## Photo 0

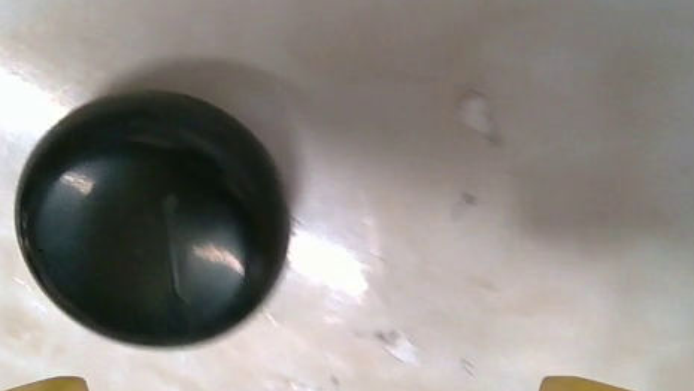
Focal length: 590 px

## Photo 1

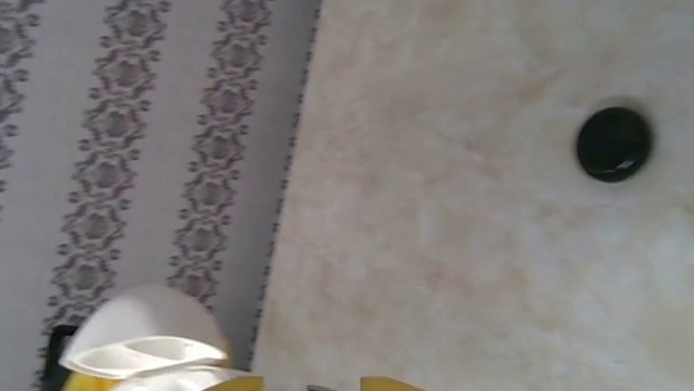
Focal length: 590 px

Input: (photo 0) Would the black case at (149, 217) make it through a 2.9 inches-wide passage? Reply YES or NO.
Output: YES
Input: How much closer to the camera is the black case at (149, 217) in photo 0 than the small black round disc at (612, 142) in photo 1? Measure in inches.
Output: 10.7
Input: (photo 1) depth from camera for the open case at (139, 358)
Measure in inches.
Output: 5.4
